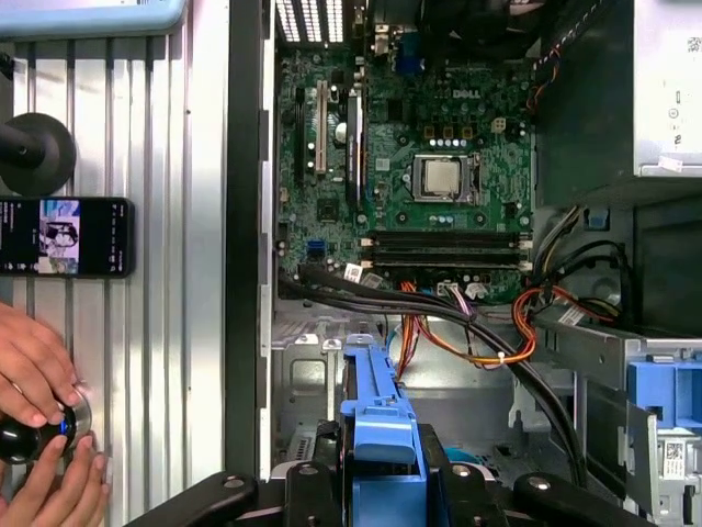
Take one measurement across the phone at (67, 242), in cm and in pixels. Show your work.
True size ≈ 7.8 cm
Opposite edges: (67, 198), (67, 277)
Size in the image = 277 - 198 = 79 px
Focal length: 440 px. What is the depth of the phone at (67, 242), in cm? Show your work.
Distance from the camera = focal length * true size / size in the image = 440 * 7.8 / 79 = 43.4 cm
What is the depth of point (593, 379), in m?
0.309
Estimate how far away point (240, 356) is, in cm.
26.0
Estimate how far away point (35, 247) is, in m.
0.422
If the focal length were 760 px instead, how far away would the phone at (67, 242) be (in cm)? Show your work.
Distance from the camera = focal length * true size / size in the image = 760 * 7.8 / 79 = 75.0 cm
